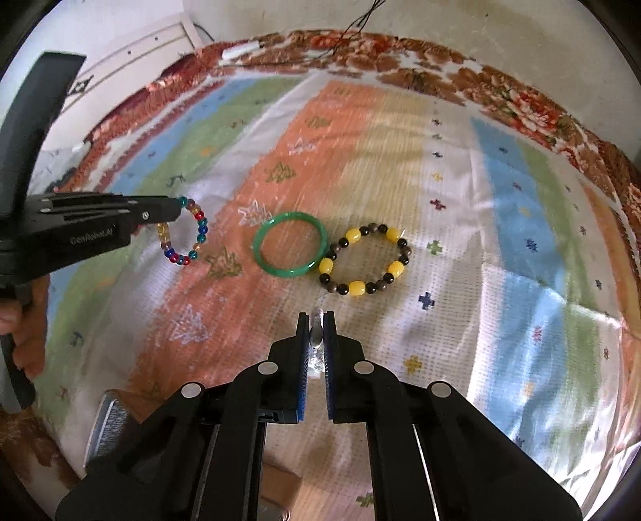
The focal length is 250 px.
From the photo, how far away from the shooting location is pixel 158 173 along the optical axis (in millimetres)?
304

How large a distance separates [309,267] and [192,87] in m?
0.69

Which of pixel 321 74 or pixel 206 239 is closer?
pixel 206 239

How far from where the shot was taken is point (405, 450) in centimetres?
4.3

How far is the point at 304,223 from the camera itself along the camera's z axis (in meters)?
0.25

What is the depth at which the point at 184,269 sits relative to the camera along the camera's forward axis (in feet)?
0.73

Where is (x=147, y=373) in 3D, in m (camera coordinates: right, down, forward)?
(-0.158, 0.101, 0.167)

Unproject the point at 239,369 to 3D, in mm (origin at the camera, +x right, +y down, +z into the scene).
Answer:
(-64, 86, 177)

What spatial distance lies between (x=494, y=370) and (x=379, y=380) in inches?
6.71

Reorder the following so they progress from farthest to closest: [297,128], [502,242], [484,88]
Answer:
[484,88]
[297,128]
[502,242]

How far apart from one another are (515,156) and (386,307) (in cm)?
41.8

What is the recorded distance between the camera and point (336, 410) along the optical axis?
0.07 m

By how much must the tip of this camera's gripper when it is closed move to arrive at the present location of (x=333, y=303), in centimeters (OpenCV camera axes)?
(1.0, -0.2, 7.5)

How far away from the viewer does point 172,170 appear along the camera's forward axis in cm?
30.4

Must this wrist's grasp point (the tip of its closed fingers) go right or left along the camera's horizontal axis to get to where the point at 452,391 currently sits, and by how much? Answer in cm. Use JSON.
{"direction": "right", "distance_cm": 4.0}

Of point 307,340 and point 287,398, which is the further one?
point 307,340

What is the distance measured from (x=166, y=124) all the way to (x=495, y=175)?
25.01 inches

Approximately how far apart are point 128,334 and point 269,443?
0.555 ft

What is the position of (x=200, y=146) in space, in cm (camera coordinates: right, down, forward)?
(-19.3, -18.6, 33.2)

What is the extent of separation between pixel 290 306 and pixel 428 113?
0.43 meters

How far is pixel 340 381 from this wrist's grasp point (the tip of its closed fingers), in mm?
55

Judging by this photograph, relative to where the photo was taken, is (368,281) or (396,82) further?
(396,82)

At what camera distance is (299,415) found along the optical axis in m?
0.07

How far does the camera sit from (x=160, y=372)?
170mm

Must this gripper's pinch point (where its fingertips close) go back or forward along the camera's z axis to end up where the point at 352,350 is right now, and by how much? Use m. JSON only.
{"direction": "back", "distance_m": 0.038}

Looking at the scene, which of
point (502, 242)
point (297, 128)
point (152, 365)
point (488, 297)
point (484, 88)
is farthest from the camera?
point (484, 88)

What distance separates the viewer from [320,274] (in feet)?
0.72
